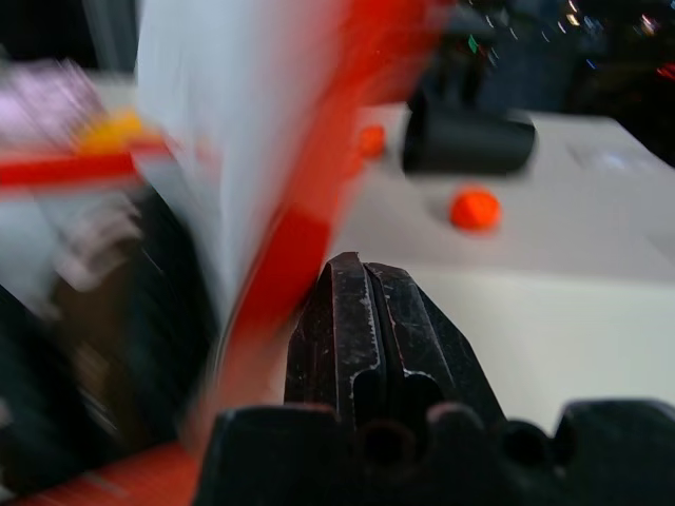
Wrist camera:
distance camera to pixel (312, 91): 107 millimeters
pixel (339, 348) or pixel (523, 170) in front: pixel (339, 348)
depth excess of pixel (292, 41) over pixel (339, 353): 43 millimeters
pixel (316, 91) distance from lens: 106 millimeters
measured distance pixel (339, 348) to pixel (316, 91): 71 millimeters
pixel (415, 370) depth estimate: 61 millimeters
